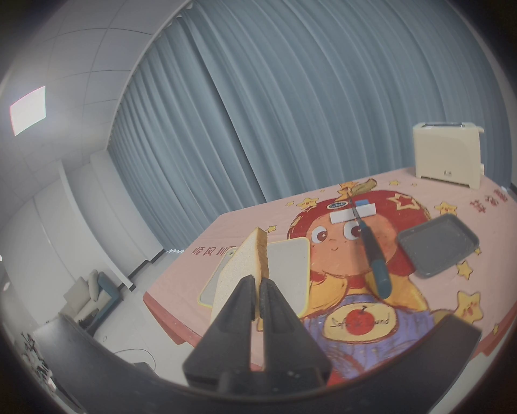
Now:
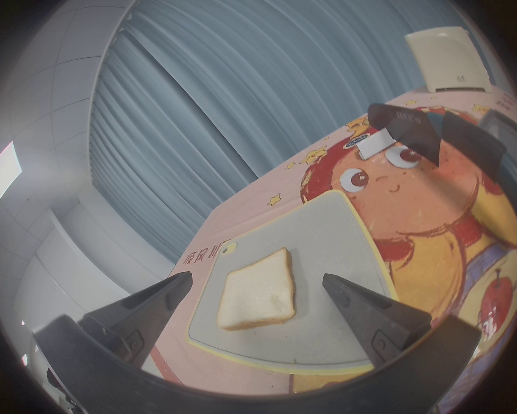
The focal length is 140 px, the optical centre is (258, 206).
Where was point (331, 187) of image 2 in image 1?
[305, 234]
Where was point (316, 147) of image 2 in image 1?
[313, 195]
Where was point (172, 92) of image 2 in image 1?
[210, 99]
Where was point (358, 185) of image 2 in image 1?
[319, 239]
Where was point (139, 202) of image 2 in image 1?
[149, 182]
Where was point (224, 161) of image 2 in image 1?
[239, 173]
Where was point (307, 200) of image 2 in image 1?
[289, 238]
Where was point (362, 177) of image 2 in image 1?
[324, 235]
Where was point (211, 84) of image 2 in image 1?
[246, 104]
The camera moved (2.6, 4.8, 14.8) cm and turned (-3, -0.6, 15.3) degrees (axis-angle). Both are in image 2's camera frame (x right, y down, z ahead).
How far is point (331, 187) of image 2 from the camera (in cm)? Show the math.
Match in image 1: (305, 234)
Lens distortion: too large to triangulate
Depth by eye ≈ 19.7 cm
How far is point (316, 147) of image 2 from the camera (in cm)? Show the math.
Match in image 1: (313, 195)
Lens distortion: too large to triangulate
Depth by eye ≈ 36.6 cm
